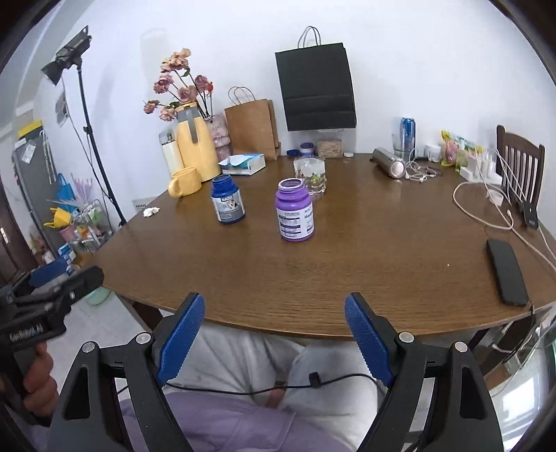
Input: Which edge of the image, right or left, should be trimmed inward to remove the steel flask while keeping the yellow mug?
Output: Right.
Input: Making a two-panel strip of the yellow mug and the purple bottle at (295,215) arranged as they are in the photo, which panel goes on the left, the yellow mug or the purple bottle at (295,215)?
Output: The yellow mug.
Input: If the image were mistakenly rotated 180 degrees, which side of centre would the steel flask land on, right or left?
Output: Left.
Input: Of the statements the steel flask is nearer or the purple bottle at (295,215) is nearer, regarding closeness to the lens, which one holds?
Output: The purple bottle is nearer.
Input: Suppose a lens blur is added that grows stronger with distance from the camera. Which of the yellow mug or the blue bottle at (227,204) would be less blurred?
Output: The blue bottle.
